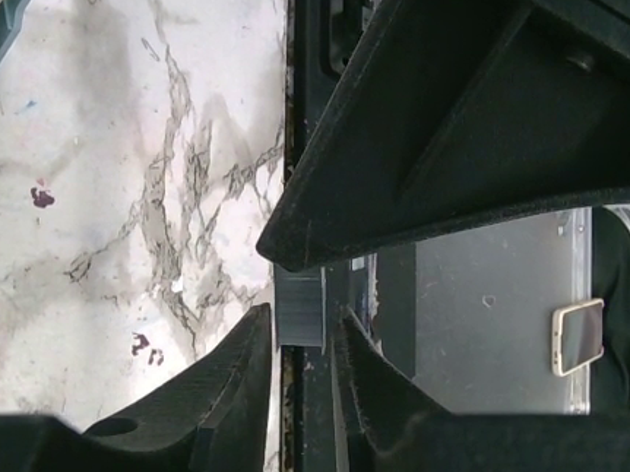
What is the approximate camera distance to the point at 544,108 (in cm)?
11.4

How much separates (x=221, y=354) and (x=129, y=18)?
21.1 centimetres

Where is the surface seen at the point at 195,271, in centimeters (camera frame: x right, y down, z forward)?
(-6.1, 1.8, 29.3)

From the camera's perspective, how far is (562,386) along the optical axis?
0.699 metres

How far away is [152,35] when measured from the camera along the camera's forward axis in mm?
276

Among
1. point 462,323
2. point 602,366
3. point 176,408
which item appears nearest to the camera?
point 176,408

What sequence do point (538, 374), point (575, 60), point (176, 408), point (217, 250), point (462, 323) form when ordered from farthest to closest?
1. point (538, 374)
2. point (462, 323)
3. point (217, 250)
4. point (575, 60)
5. point (176, 408)

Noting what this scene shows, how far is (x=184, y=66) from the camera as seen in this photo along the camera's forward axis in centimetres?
29.0

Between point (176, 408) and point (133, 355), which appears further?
point (133, 355)

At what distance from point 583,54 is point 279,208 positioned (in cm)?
7.1

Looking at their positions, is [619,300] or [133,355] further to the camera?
[619,300]

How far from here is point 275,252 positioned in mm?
139

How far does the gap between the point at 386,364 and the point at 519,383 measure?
0.553 meters

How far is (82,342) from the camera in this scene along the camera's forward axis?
0.248 metres

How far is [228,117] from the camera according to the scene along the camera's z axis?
31.0 cm

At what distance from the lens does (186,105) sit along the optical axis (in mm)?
290

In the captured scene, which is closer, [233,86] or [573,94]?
[573,94]

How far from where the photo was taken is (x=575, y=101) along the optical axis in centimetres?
11.2

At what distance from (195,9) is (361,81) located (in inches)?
8.16

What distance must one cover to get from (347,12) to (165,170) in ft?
0.561

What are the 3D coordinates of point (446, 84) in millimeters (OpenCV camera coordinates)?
(27, -31, 116)

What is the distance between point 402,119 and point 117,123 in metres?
0.179

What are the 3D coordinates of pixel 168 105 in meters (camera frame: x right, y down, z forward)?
(-0.071, -0.063, 0.282)
